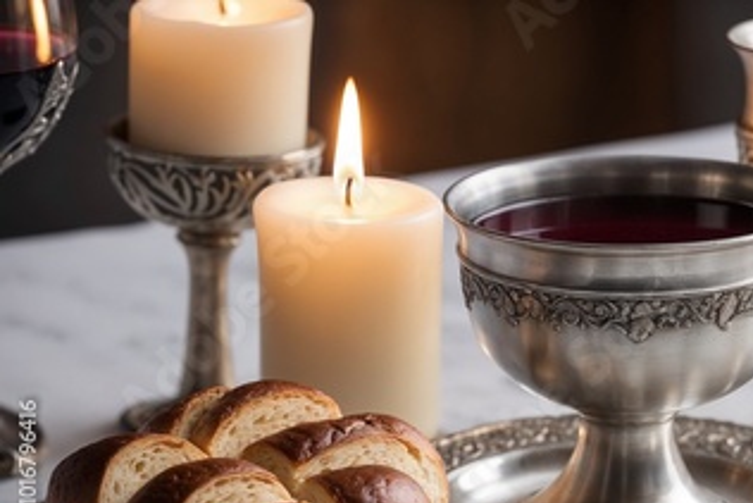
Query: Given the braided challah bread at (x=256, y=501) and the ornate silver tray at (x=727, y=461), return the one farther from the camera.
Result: the ornate silver tray
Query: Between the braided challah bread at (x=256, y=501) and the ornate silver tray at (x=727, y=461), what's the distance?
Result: 24.5 centimetres
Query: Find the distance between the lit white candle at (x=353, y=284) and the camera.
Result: 119.1 centimetres
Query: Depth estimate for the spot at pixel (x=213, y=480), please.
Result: 104.0 centimetres
